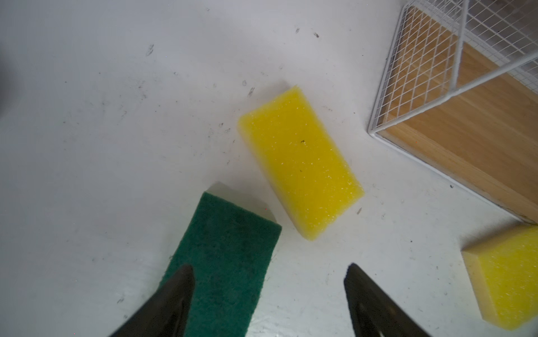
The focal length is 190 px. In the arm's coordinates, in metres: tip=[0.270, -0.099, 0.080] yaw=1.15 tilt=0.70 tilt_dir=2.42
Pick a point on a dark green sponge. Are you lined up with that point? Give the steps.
Dark green sponge: at (227, 263)
Where the gripper would land if lowered straight down: (249, 250)
Gap right in the image ~ -0.016 m
Gap up in the image ~ -0.007 m
Image right, in the arm's axes = (cos(yaw), sin(yaw)) = (cos(1.15), sin(1.15)) = (0.408, 0.913)
Image up, in the arm's axes = (-sin(yaw), cos(yaw)) = (-0.913, 0.408)
Move = gap right * image right + gap up * image up = -0.016 * (0.408, 0.913) + (-0.007) * (-0.913, 0.408) = (0.000, -0.017) m
Target = tip + move = (0.270, -0.099) + (0.000, -0.017) = (0.270, -0.116) m
Distance to move = sqrt(0.000**2 + (-0.017)**2) = 0.017 m
Lined up (within 0.02 m)? 0.017 < 0.02, so yes
